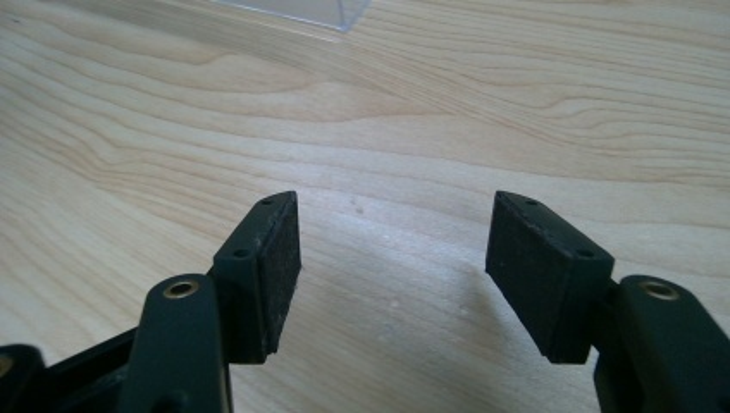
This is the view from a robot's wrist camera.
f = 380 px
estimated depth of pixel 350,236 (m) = 0.13
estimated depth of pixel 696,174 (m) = 0.13
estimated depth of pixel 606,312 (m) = 0.07
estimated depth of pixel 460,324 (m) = 0.11
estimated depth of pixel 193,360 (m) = 0.05
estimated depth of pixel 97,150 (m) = 0.16
